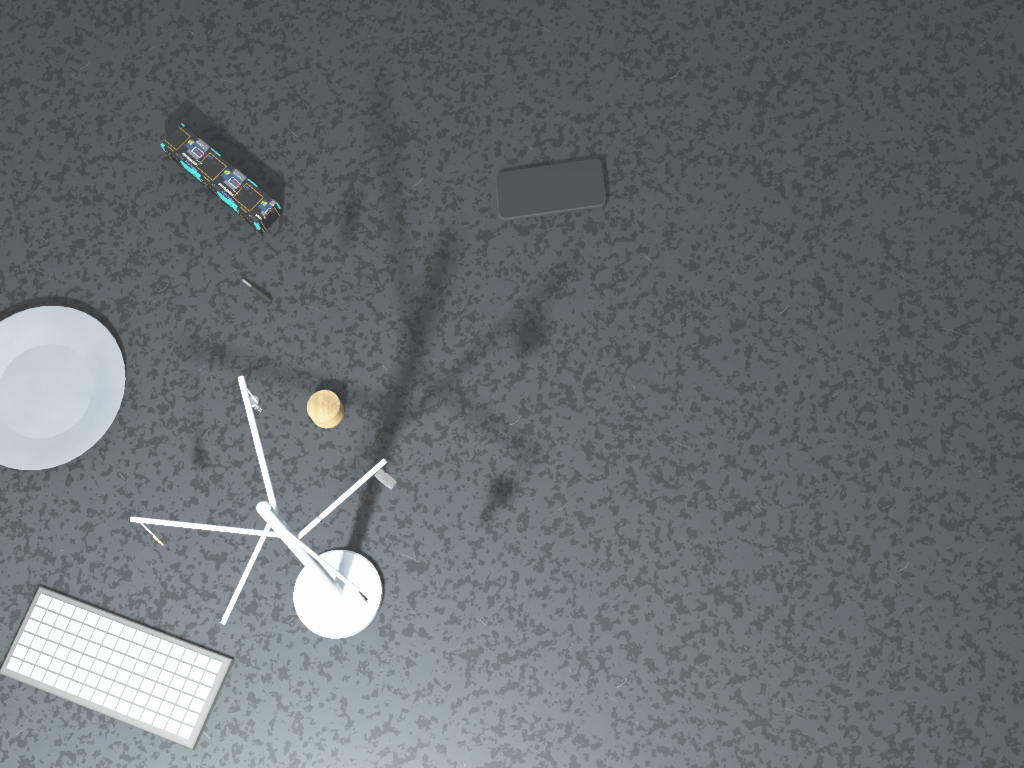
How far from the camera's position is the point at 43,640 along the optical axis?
10.604 ft

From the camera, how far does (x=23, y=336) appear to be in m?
3.41

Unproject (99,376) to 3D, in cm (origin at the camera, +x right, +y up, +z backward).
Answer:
(-58.6, 1.1, -336.7)

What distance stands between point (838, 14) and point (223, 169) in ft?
2.98

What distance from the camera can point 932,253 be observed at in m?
3.24

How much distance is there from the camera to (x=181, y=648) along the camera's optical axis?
319.6 cm

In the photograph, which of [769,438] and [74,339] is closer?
[769,438]

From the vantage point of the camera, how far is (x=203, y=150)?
3433mm

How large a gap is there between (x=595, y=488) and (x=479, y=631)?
24.9 cm

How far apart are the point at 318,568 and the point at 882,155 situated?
97.6 cm

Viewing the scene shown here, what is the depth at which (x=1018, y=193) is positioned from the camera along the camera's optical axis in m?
3.25

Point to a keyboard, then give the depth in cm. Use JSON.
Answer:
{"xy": [117, 667], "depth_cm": 320.5}

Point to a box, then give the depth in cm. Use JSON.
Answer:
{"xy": [222, 178], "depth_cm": 341.2}

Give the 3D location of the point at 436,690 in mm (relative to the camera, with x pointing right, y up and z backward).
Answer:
(-100, -406, -3137)

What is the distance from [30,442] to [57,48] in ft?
2.07

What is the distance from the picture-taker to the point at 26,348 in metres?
3.40

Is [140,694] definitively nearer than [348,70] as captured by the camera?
Yes

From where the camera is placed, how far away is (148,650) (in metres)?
3.20
